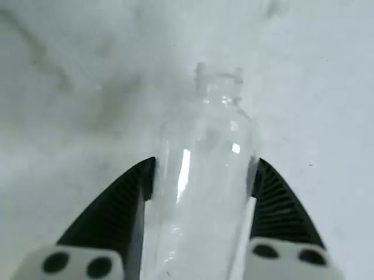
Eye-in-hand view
What's the distance to pixel (137, 112) from the camera position?
a) 0.099 metres
b) 0.144 metres
b) 0.144 metres
Compared with pixel (295, 26), is pixel (149, 180) closer to the camera?
a) Yes
b) No
a) Yes
camera to pixel (138, 126) distance pls
a) 0.145 metres
b) 0.103 metres
c) 0.052 metres
d) 0.073 metres
a) 0.145 metres
depth of pixel (293, 134)
a) 0.032 metres
b) 0.183 metres
c) 0.057 metres
d) 0.103 metres
b) 0.183 metres
